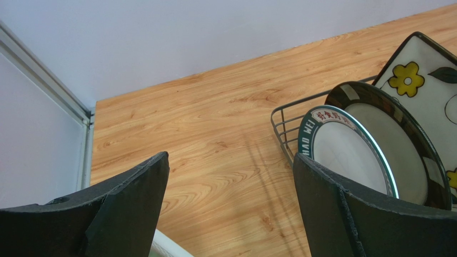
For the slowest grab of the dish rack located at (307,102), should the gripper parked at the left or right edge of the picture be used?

left

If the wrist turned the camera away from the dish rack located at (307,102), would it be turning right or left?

left

